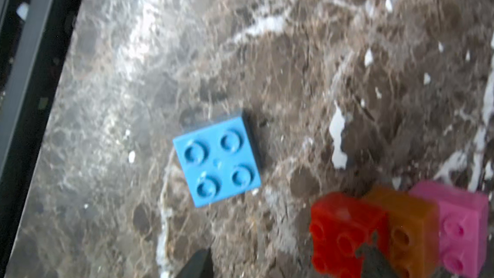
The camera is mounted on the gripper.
Q1. i need the depth for the light blue brick at 214,150
Use cm.
A1. 13.0

Q2. How far back from the lens is the pink brick at 462,206, in cm?
A2. 13.3

Q3. How far does the camera sit from the orange brick at 413,213, in cm?
A3. 13.2

Q4. How wide is the light blue brick at 214,150, for grasping purposes, in cm?
A4. 3.3

